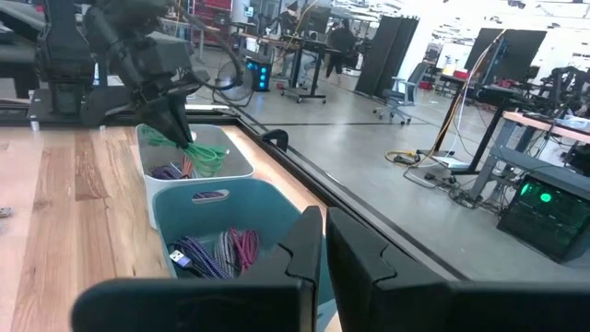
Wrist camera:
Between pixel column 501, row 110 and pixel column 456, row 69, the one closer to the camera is pixel column 501, row 110.
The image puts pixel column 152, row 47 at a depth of 0.36 meters.
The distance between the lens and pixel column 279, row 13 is 3.67 meters.
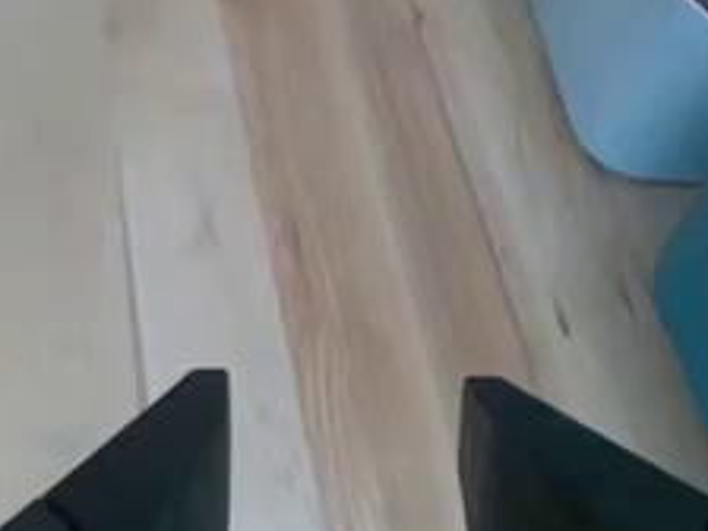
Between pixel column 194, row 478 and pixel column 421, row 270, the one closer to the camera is pixel column 194, row 478.
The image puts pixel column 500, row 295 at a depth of 0.34 meters.
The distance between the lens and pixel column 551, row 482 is 0.08 meters.
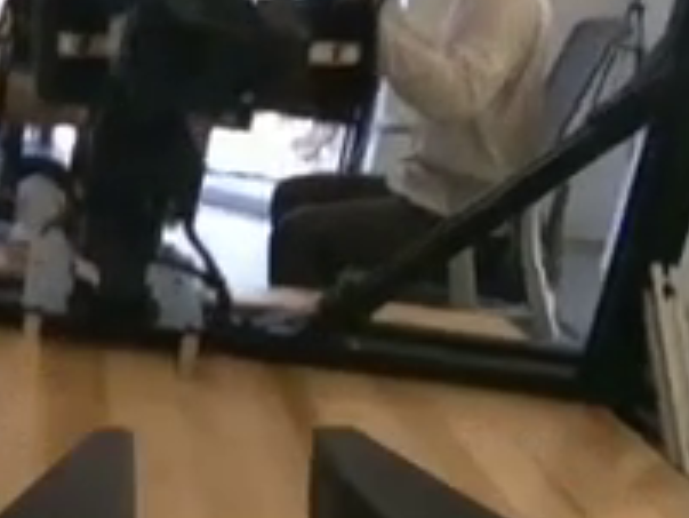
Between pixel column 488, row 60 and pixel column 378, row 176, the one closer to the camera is pixel column 488, row 60.
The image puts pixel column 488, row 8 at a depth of 2.41 meters.
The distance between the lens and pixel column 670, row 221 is 0.83 meters.
